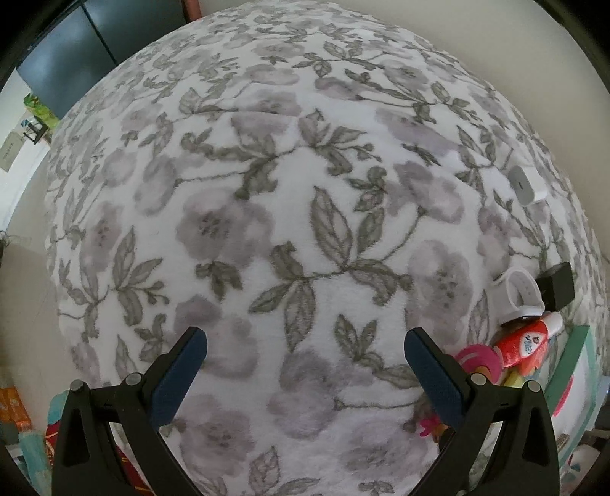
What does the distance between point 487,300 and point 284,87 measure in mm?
266

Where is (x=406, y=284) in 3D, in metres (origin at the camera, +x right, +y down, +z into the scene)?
(0.069, 0.015, 0.147)

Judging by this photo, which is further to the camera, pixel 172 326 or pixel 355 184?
pixel 355 184

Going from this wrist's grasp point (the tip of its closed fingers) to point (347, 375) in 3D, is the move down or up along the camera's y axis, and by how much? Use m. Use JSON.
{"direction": "down", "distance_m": 0.037}

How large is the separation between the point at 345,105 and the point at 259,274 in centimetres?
16.2

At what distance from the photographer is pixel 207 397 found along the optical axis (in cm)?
13.1

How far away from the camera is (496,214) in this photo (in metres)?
0.156

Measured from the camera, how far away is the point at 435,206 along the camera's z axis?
15.8cm

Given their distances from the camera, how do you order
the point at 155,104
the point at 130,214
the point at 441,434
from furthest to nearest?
the point at 155,104, the point at 130,214, the point at 441,434

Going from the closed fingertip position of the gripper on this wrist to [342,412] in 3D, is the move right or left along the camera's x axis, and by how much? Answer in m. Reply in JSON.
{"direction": "right", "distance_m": 0.025}

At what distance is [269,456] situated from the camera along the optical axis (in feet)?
0.398

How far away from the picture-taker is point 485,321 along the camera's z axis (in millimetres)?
139

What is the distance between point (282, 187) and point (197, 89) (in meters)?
0.182

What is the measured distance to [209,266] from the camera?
15.0cm

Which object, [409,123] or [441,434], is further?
[409,123]

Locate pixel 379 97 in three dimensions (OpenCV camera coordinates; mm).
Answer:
(76, -167, 185)

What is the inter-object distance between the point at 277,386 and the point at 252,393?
0.017 meters

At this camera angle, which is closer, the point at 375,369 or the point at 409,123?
the point at 375,369

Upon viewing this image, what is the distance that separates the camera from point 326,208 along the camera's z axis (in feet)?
0.517

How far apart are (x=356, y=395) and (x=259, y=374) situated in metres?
0.064

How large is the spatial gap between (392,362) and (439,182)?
144 millimetres

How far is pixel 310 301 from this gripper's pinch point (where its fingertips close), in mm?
18

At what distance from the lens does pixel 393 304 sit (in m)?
0.144

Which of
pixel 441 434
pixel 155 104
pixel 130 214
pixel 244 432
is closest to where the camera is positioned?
pixel 441 434

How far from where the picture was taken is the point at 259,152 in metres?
0.168

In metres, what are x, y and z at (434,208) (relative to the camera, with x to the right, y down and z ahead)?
(0.101, -0.041, 0.158)

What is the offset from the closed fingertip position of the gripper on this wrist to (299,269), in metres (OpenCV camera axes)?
(-0.003, -0.030, 0.019)
